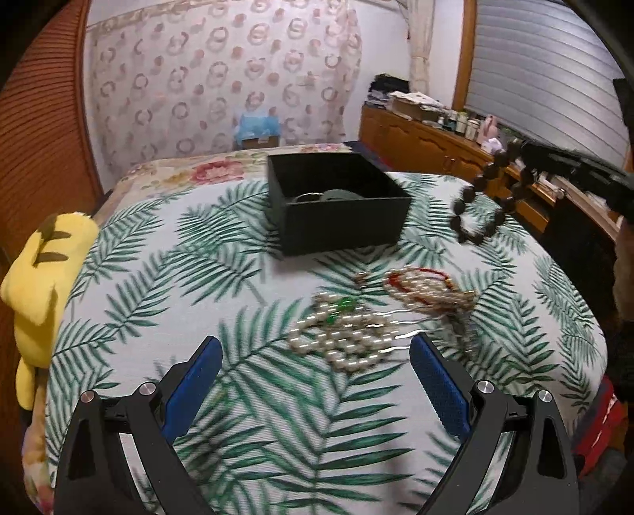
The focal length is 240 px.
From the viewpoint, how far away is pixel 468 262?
242mm

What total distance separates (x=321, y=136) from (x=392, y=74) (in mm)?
973

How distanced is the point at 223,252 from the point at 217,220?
0.057m

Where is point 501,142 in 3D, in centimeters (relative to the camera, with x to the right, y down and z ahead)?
(123.4, -85.4, 111.2)

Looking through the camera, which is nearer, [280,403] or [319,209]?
[280,403]

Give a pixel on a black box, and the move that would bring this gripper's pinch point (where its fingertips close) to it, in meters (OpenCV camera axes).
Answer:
(337, 214), offset (0.018, -0.082, 0.073)

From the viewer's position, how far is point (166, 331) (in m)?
0.158

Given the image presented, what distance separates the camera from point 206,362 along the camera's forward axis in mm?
93

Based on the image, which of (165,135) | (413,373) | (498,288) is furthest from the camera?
(165,135)

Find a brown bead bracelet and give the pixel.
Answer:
(481,198)

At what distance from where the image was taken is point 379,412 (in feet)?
0.432

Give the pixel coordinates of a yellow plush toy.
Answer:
(38, 277)

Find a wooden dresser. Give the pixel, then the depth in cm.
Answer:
(435,146), 133.9 cm

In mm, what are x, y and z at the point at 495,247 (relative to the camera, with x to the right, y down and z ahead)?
(247, -30, 272)

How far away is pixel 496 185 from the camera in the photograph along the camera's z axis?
1011 millimetres

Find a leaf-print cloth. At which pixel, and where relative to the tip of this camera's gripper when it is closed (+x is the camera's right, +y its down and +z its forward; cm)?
[166, 277], offset (-13.9, -2.7, 6.5)

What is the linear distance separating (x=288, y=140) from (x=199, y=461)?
7.280 feet

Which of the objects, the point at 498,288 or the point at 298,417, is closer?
the point at 298,417

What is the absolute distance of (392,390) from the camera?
0.468 ft

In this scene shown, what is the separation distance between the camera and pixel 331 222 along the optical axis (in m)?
0.209

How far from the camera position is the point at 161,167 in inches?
40.29

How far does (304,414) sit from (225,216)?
22.4 centimetres
